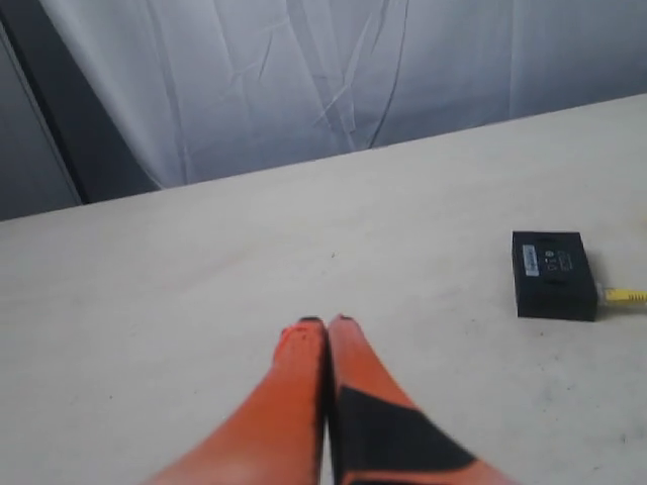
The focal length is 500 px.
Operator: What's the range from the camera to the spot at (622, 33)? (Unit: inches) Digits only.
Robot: 30.0
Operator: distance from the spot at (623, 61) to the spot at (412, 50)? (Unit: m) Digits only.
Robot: 0.335
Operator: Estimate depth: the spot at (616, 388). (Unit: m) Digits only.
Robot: 0.325
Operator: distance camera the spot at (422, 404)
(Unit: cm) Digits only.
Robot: 33.5
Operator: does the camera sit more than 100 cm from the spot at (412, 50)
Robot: No.
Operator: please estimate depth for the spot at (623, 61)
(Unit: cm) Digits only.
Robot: 78.0
